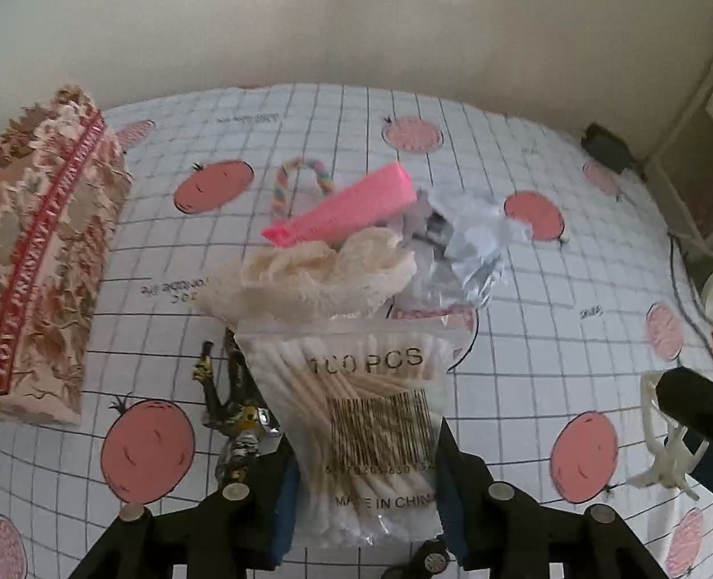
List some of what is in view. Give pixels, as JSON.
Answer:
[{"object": "cream lace roll", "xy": [319, 278]}]

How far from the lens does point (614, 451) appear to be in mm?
189

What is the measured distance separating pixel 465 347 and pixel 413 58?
393 millimetres

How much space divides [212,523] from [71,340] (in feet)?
0.64

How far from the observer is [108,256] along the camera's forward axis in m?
0.23

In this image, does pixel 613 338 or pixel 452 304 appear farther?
pixel 613 338

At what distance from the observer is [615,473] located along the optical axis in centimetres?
17.9

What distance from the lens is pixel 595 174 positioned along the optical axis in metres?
0.36

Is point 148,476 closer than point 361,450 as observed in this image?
No

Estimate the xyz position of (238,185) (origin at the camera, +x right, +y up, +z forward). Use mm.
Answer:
(-99, 91, 279)

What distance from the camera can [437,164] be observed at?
0.32 m

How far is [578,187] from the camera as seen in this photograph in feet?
1.10

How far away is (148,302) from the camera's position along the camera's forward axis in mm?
217

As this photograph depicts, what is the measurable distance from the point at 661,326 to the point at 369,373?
0.34m

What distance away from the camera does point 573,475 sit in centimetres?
18.0

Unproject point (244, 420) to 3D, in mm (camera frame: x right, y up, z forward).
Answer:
(-55, -63, 157)

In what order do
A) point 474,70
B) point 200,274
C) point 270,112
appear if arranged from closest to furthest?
point 200,274, point 270,112, point 474,70
